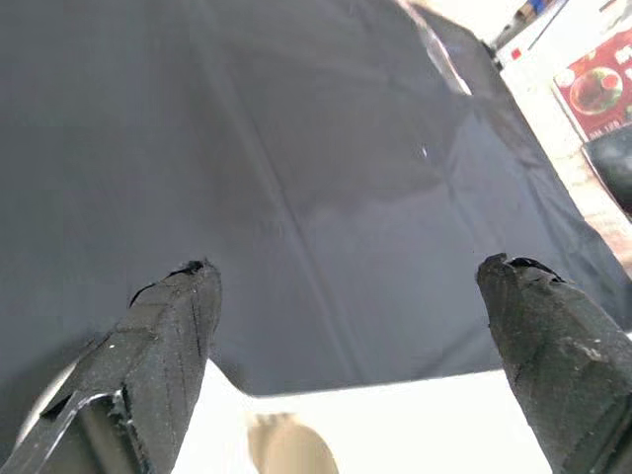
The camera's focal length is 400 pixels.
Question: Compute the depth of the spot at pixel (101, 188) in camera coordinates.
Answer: approx. 185 mm

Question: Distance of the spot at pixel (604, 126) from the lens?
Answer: approx. 849 mm

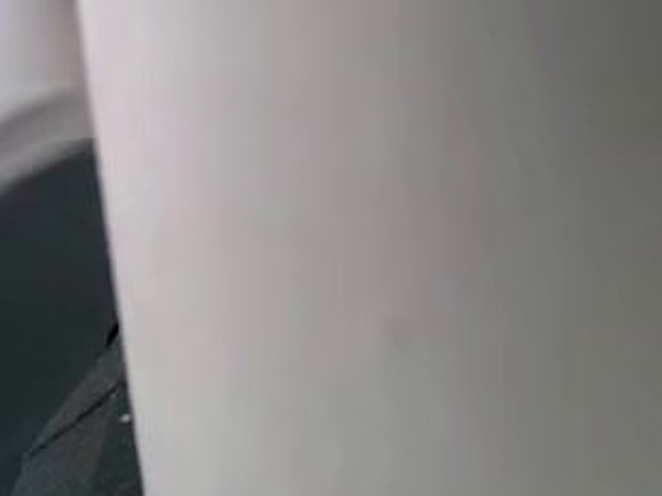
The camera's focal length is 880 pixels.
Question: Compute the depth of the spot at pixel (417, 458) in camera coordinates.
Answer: approx. 56 mm

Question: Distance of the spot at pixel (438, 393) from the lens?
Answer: approx. 53 mm

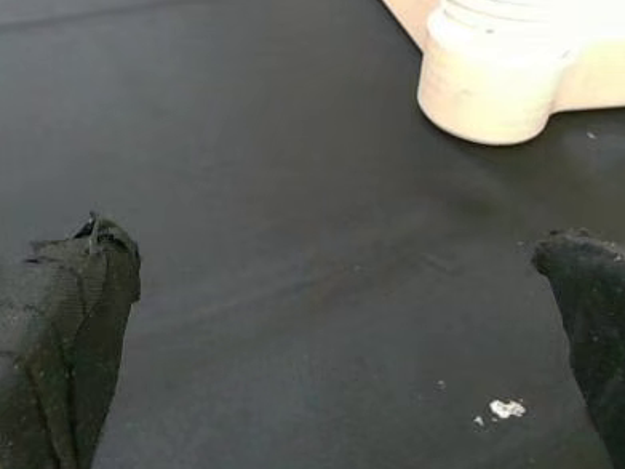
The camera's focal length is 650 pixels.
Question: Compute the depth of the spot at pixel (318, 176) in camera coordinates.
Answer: approx. 237 mm

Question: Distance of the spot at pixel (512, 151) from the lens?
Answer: approx. 256 mm

